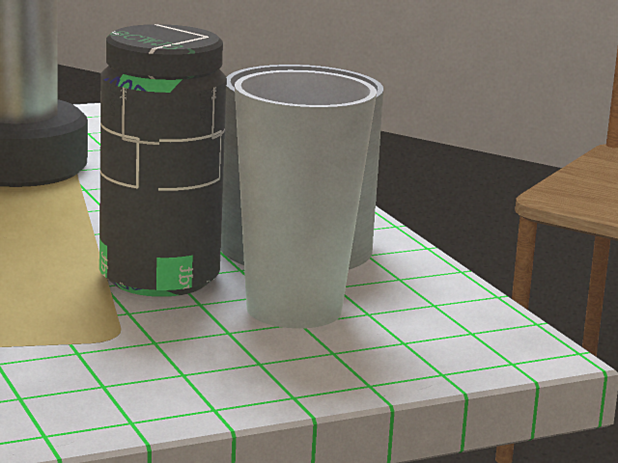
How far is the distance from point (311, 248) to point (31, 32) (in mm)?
276

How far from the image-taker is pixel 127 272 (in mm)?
811

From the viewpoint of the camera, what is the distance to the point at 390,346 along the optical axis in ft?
2.542

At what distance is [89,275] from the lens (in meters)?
0.841

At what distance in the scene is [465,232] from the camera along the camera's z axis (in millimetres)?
3781

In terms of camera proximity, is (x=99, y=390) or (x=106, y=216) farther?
(x=106, y=216)

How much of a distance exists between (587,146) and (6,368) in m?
3.638

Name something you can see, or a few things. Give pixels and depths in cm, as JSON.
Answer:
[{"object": "jar", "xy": [161, 159], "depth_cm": 78.8}]

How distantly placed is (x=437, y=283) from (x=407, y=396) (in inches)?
5.64

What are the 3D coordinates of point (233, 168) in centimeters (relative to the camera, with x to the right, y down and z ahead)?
(-4.0, -3.3, 85.7)

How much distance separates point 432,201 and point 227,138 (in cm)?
314.8

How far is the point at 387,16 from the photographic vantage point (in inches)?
175.00

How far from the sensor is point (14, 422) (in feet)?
2.233

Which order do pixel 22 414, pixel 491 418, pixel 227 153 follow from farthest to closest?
pixel 227 153, pixel 491 418, pixel 22 414

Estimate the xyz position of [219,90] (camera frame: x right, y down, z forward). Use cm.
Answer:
(-4.4, -6.9, 79.5)

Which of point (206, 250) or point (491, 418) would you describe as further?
point (206, 250)

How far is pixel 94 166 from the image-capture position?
3.330ft

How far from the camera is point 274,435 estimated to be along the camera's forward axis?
0.691 meters
